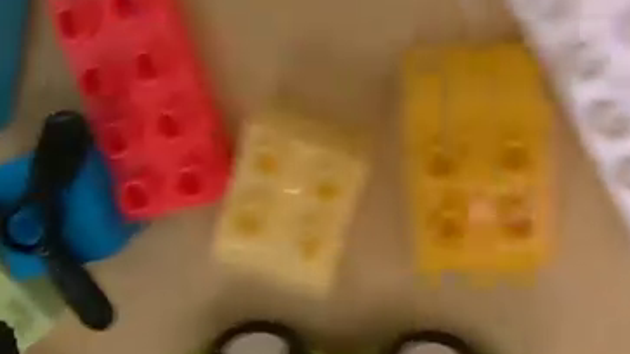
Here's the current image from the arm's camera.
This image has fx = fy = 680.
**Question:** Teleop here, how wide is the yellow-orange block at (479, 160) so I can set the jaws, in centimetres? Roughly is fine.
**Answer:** 3 cm

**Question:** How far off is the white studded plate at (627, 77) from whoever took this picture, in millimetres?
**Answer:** 161 mm

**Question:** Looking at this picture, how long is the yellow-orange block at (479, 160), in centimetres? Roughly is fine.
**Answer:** 6 cm

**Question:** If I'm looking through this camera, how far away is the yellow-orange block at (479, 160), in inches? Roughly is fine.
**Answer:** 6 in

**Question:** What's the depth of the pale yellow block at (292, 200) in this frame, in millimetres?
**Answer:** 167 mm

